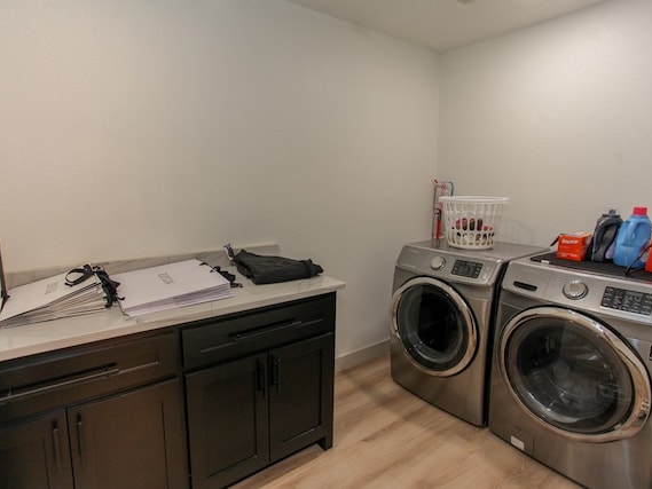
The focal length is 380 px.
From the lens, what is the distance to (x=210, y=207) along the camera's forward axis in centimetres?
191

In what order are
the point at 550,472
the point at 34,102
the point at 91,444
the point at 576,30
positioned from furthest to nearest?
the point at 576,30 → the point at 550,472 → the point at 34,102 → the point at 91,444

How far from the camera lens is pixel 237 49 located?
1.89 m

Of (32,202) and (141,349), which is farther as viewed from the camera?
(32,202)

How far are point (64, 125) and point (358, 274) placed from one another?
183cm

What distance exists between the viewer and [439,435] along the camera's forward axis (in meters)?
1.99

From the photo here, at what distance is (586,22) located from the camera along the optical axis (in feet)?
6.95

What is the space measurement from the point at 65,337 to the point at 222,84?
1.35 meters

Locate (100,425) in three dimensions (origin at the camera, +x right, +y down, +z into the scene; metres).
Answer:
(-0.74, 0.59, 1.21)

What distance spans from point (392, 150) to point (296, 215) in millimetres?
900

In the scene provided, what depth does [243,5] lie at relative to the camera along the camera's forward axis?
6.14ft

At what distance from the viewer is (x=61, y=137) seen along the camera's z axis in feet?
4.95

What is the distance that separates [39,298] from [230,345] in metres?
0.68

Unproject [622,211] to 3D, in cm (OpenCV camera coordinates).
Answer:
(157, -18, 208)

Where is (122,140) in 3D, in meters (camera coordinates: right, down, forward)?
(-0.90, -0.46, 1.63)

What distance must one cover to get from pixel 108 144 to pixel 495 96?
2.34 m

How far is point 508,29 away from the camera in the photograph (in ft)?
7.85

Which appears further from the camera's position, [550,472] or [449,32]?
[449,32]

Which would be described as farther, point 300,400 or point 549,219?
point 549,219

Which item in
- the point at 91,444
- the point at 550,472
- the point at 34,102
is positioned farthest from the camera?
the point at 550,472

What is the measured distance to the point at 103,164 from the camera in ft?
5.27

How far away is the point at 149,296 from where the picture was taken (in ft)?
4.46

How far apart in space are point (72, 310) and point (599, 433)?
2.05 meters
